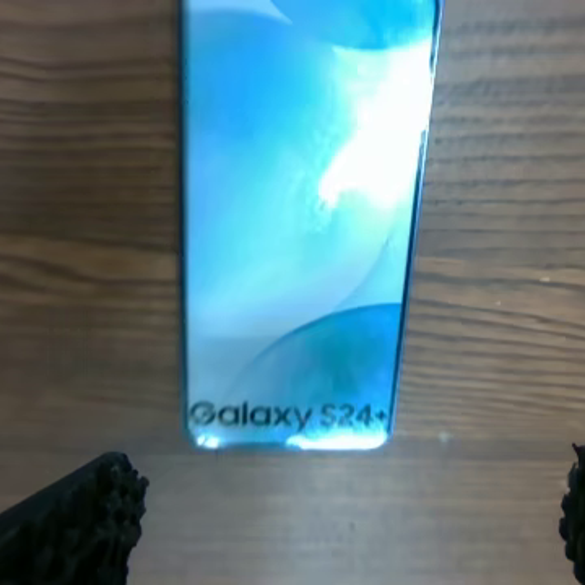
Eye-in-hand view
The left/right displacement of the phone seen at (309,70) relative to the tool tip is 1.4 cm to the left.
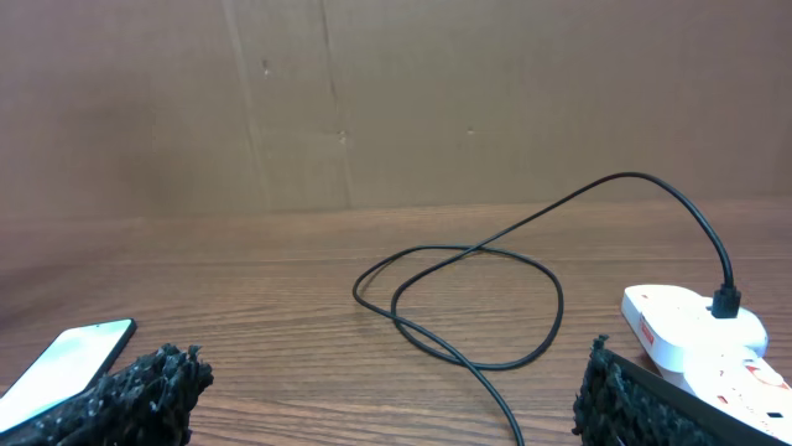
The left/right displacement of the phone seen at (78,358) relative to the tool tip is 29.7 cm to the left.
